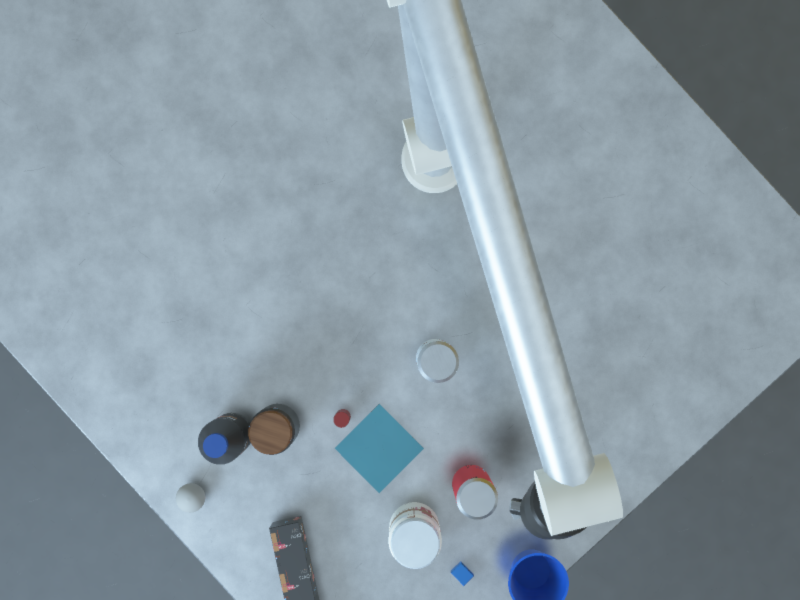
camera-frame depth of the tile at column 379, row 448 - 1.6m
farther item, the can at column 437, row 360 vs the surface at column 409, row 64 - the can at column 437, row 360
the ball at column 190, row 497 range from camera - 1.6m
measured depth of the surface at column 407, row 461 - 1.6m
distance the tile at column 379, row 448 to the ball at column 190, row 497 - 0.3m
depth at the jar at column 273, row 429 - 1.5m
